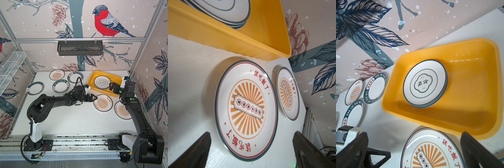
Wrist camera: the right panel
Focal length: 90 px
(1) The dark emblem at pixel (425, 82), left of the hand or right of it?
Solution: Right, as far as I can tell.
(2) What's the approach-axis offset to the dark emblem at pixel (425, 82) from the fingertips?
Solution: Around 25.4cm forward.
